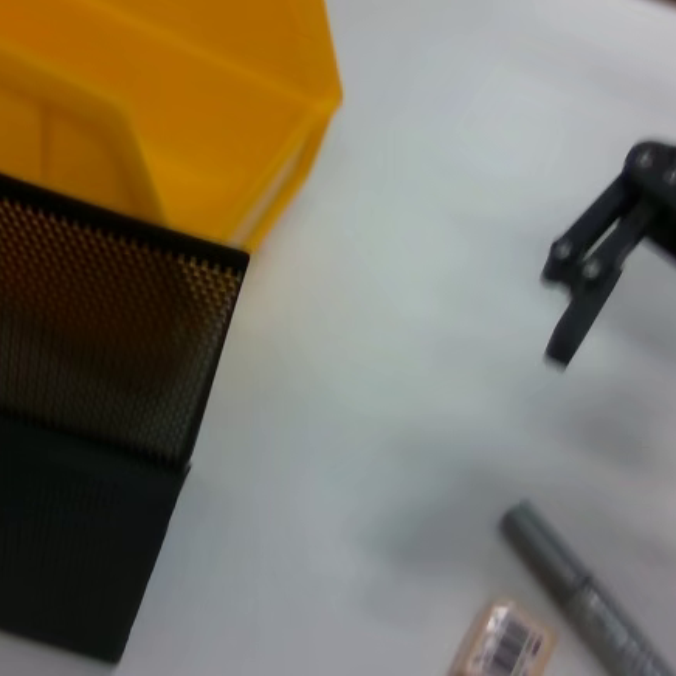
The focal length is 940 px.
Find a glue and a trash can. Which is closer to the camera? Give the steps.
Glue: pixel (588, 599), depth ≈ 31.3 cm
Trash can: pixel (37, 72), depth ≈ 26.3 cm
Compare the depths: 26.3 < 31.3
Answer: trash can
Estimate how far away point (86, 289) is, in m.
0.265
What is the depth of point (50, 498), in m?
0.217
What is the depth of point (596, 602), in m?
0.313
